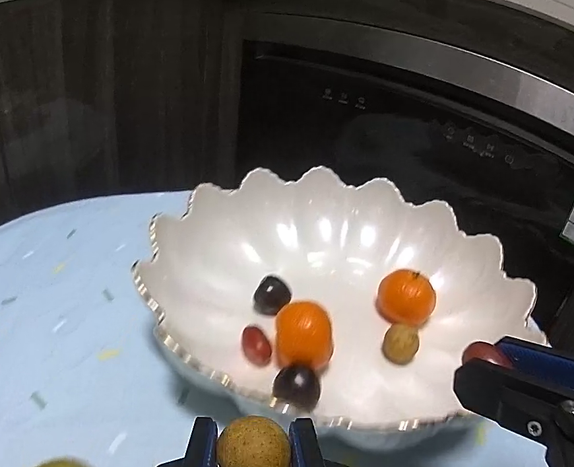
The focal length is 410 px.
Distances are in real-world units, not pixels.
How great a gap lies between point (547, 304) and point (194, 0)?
26.81 inches

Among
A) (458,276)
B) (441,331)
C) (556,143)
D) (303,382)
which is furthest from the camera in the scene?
(556,143)

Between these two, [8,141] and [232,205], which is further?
[8,141]

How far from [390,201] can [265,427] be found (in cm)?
30.8

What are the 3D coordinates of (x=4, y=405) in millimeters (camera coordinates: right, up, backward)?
(-181, -101, -195)

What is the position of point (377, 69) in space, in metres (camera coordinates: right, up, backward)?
(0.125, 0.232, -0.522)

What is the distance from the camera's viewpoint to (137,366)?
0.245 metres

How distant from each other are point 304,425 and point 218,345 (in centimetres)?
15.7

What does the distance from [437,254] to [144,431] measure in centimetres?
27.9

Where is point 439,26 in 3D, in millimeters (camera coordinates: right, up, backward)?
(193, 273, -443)

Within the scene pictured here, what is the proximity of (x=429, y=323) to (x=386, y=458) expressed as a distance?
12.8 centimetres

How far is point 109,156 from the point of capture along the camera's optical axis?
567 millimetres

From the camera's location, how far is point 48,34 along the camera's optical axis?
408 mm

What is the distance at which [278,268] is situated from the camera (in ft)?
1.152

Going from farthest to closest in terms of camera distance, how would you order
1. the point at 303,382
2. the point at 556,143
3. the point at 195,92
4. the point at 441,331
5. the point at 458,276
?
1. the point at 195,92
2. the point at 556,143
3. the point at 458,276
4. the point at 441,331
5. the point at 303,382

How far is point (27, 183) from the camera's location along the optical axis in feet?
1.534

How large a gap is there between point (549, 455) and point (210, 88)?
2.322 ft

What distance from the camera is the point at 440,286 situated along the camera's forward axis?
0.335 metres

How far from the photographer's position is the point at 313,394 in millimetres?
220

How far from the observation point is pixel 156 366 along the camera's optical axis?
0.815 feet

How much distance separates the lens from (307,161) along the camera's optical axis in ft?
2.139

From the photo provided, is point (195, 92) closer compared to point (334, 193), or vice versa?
point (334, 193)
